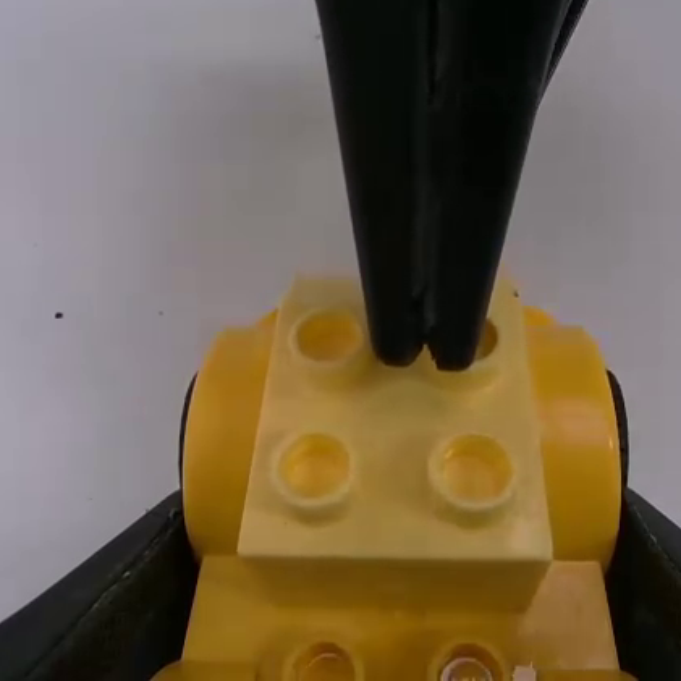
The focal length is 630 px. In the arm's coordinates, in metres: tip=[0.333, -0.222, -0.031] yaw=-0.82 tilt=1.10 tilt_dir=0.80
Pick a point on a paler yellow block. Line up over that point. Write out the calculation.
Paler yellow block: at (395, 471)
Spot straight below the gripper: (395, 528)
Gap right in the image ≈ 0.004 m
Gap up in the image ≈ -0.005 m (measured in the arm's xy plane; from this camera angle, the point appears above the landing spot)
Image right, in the arm's axes = (cos(yaw), sin(yaw)) = (cos(-0.82), sin(-0.82)) = (0.682, -0.731)
Image up, in the arm's axes = (-sin(yaw), cos(yaw)) = (0.731, 0.682)
Move = gap right * image right + gap up * image up = 0.004 * (0.682, -0.731) + (-0.005) * (0.731, 0.682) = (-0.001, -0.006) m
Goal = tip + move = (0.333, -0.222) + (-0.001, -0.006) = (0.332, -0.228) m
Distance to move = sqrt((-0.001)^2 + (-0.006)^2) = 0.006 m
Lined up before the move (within 0.02 m)? 0.006 < 0.02, so yes
